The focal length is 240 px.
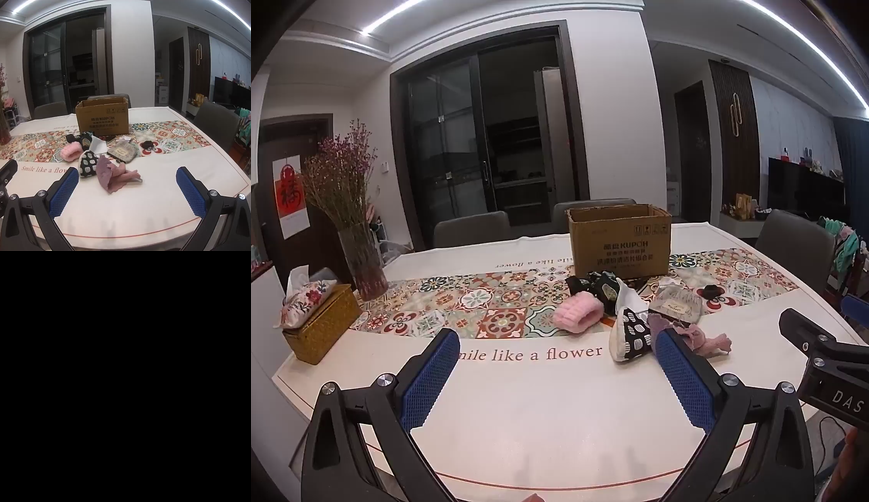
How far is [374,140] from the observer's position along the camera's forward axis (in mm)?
1448

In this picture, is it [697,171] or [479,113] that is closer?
[479,113]

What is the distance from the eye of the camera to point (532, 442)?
22.5 centimetres

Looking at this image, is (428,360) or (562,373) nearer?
(428,360)

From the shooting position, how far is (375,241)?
166.3cm

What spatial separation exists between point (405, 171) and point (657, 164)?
2058mm

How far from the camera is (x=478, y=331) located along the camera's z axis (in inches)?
17.25

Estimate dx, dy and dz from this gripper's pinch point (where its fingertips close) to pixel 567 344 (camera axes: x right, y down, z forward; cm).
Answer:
(1.7, 10.2, 25.3)

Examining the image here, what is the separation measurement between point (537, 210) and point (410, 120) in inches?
95.13

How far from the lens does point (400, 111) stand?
1.413m

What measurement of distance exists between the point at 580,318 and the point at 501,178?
3.872 meters

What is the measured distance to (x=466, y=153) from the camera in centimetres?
165.2

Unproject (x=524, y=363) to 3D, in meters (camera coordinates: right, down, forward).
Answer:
(-0.052, 0.161, 0.352)

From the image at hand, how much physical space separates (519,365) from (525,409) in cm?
8.7

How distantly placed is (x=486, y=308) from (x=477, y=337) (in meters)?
0.098

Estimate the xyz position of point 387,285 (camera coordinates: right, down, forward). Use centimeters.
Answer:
(-57.9, 7.6, 65.3)

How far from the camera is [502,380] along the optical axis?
0.324 meters

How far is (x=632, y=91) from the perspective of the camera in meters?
1.305

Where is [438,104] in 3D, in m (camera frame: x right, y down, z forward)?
(-0.984, -1.311, 1.463)

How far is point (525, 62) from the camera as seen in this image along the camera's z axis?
83.21 inches

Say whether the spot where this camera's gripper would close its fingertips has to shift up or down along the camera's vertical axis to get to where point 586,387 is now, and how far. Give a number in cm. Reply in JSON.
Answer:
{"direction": "down", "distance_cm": 13.9}

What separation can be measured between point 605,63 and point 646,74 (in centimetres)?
31.1

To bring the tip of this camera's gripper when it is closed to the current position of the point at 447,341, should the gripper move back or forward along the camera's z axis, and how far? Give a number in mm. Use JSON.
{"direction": "back", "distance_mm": 35}

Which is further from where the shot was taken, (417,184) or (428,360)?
(417,184)

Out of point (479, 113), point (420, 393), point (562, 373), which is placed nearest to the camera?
point (420, 393)

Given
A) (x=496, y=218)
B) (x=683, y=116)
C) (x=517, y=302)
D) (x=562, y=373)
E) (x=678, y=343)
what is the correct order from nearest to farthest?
(x=678, y=343) < (x=562, y=373) < (x=517, y=302) < (x=496, y=218) < (x=683, y=116)

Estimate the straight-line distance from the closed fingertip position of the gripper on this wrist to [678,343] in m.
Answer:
0.067
